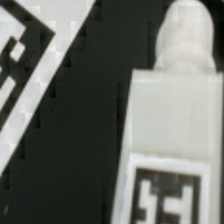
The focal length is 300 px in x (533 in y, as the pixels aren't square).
Need the closer of pixel (77, 66) and the white chair bar at pixel (178, 112) to the camera.
white chair bar at pixel (178, 112)

is pixel (98, 119) closer than 10 cm to the camera
No.

How far away does pixel (29, 119) sit from the point where this was shot, in centimetres? A rough figure will do. Just the number.
15

Depth estimate for pixel (54, 41), please. Report lengths in centimetres. A rough figure will do. Just the number.
16

What's the distance from my viewpoint to pixel (177, 153), in centimetres? A rough figure will do. Just the number.
9

Guess how far pixel (196, 10) is from the lens. Report lengths in centimetres. A rough figure will do. Just the number.
11

How far into the scene is pixel (165, 127), counting from the camera, in centimetres? A rough figure will do. Just the number.
9

Estimate, in the real 3D scene, the distance from pixel (98, 119) to pixel (165, 127). Report lengths in centimetres. A rough figure will do. Just the number.
6

